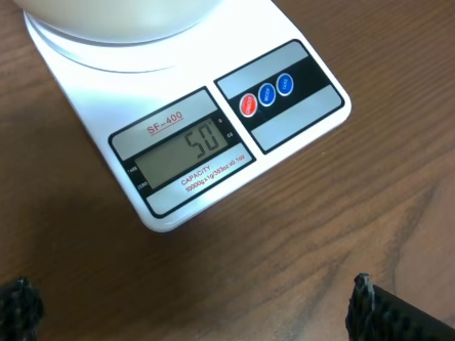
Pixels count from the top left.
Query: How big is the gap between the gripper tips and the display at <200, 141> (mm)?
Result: 112mm
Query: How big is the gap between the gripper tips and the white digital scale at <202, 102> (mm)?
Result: 131mm
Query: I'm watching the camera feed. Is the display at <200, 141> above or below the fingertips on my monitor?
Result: above
